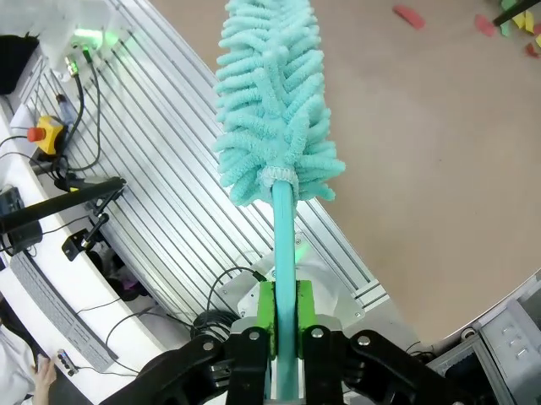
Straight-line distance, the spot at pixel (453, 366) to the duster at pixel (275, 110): 1734 millimeters.
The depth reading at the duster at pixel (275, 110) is 145 millimeters.
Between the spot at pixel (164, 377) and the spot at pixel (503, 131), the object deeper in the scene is the spot at pixel (503, 131).
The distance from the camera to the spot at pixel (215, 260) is 657 millimeters.
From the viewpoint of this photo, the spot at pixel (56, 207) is 375 millimeters away.
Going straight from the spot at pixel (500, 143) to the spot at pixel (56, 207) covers 665 millimeters.
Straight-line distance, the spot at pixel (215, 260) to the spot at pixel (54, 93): 613 millimeters.
